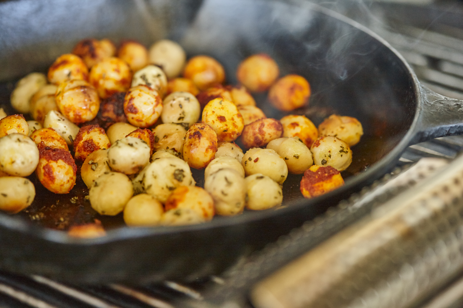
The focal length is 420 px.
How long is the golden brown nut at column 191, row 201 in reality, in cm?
1.9cm.
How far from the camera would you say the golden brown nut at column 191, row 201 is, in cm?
17.0cm.
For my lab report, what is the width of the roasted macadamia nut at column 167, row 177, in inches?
0.9in.
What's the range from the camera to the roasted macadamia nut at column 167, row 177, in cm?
18.5cm.
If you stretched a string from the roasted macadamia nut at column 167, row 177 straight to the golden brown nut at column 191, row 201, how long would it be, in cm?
2.1cm.
